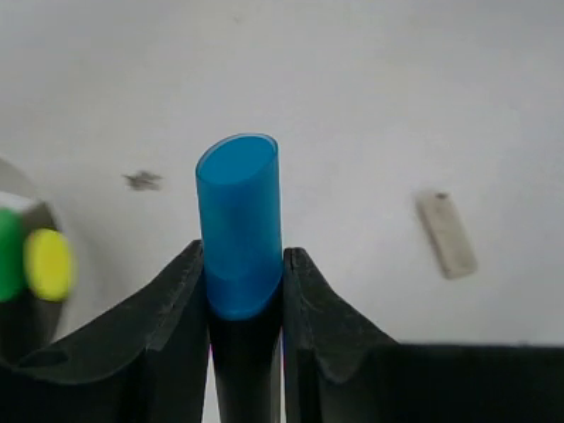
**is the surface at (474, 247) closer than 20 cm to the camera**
no

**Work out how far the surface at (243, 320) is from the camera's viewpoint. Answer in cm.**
About 11.9 cm from the camera.

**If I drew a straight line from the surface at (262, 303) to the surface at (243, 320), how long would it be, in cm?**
Best guess: 0.6 cm.

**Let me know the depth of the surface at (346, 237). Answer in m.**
Roughly 0.360 m from the viewpoint.

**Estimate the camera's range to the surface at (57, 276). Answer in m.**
Its depth is about 0.211 m.

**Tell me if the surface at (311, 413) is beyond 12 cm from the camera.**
no

